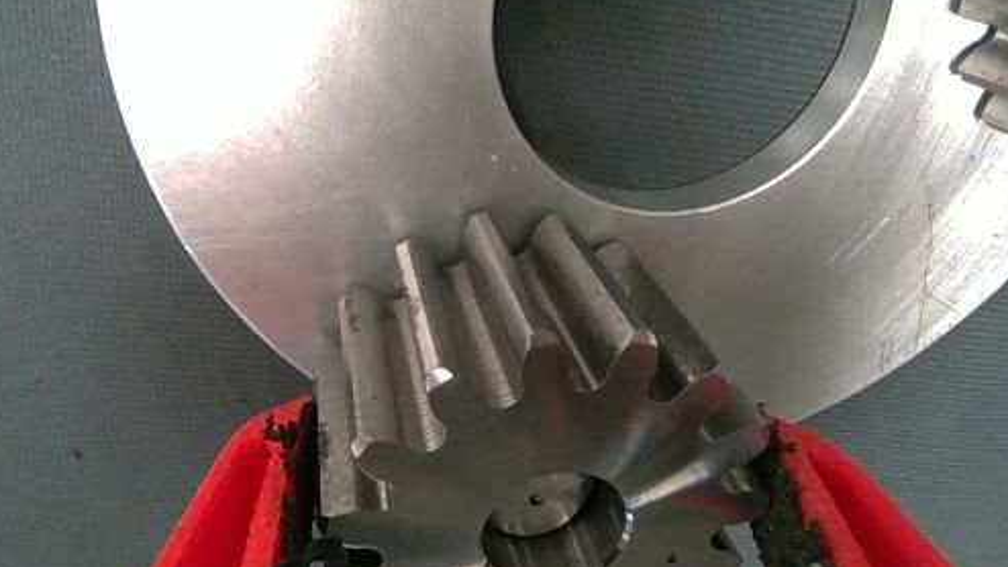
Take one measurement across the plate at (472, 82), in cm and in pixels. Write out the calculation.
Physical span: about 10.2 cm
Opposite edges: (113, 82), (962, 82)
Span in pixels = 962 - 113 = 849 px
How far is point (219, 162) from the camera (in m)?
0.089
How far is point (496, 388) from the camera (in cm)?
7.7
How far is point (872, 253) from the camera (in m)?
0.108
